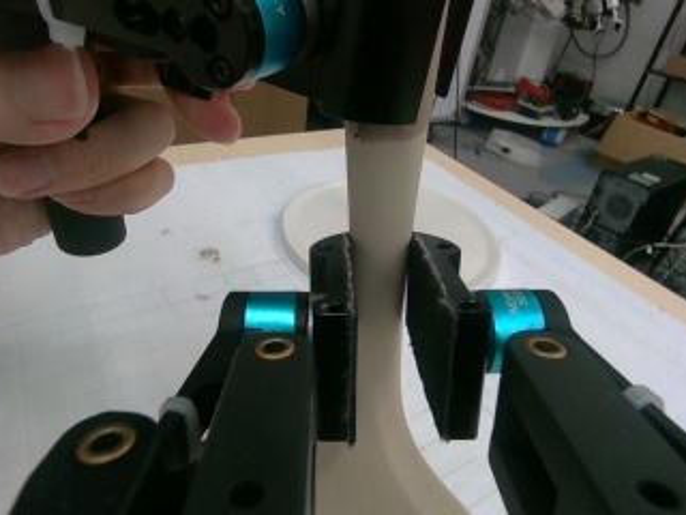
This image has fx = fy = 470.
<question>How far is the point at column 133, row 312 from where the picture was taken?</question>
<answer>32.9 centimetres</answer>
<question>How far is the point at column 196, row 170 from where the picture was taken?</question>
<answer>51.8 centimetres</answer>
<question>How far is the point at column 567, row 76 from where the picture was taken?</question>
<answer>308.0 centimetres</answer>
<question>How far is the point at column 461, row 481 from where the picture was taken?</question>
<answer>25.8 centimetres</answer>
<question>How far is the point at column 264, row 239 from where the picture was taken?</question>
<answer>42.5 centimetres</answer>
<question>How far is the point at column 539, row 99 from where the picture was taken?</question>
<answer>281.7 centimetres</answer>
